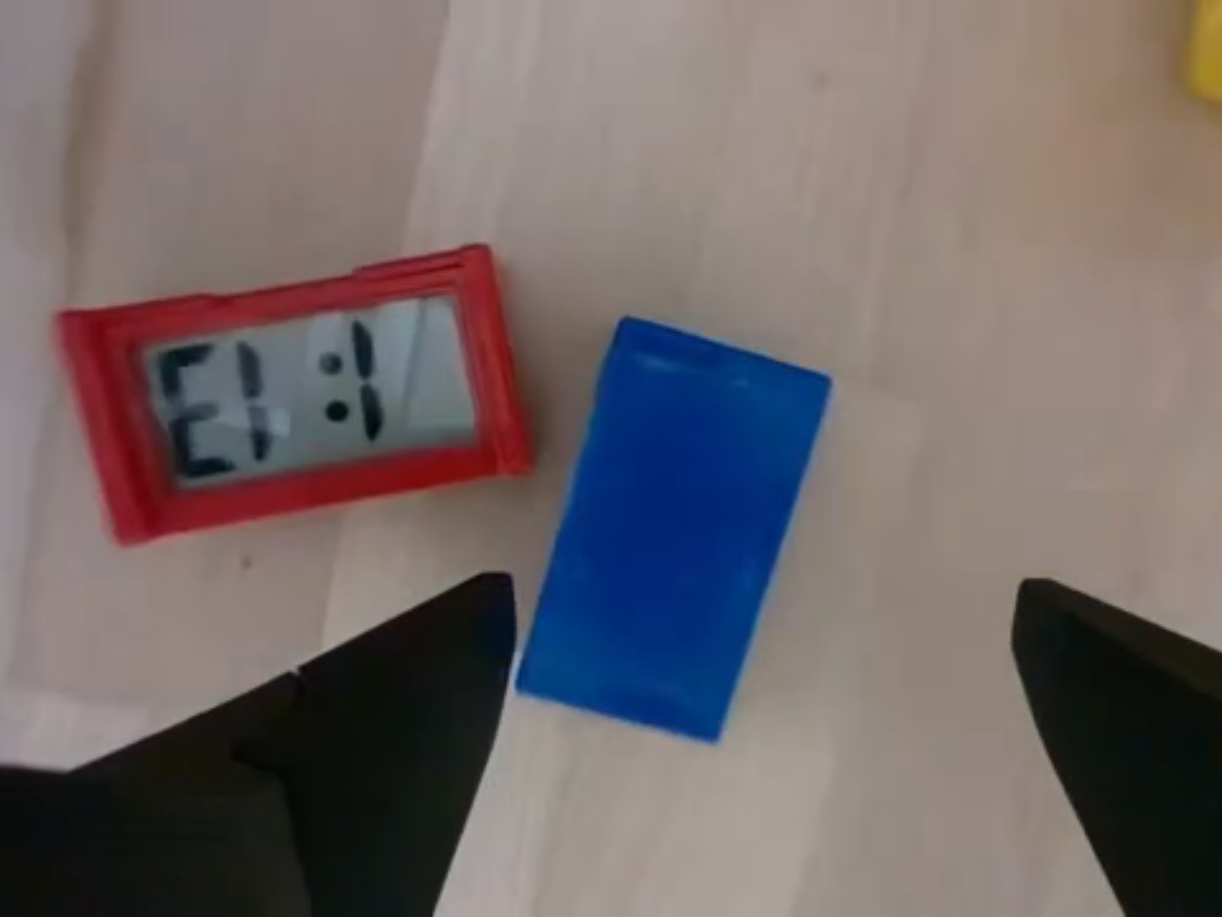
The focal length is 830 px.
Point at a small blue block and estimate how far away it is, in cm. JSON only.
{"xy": [709, 411], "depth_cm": 12.7}
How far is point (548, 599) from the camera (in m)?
0.128
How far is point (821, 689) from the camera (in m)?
0.152
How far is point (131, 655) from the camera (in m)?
0.138
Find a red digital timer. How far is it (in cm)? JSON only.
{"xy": [283, 398], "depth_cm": 12.4}
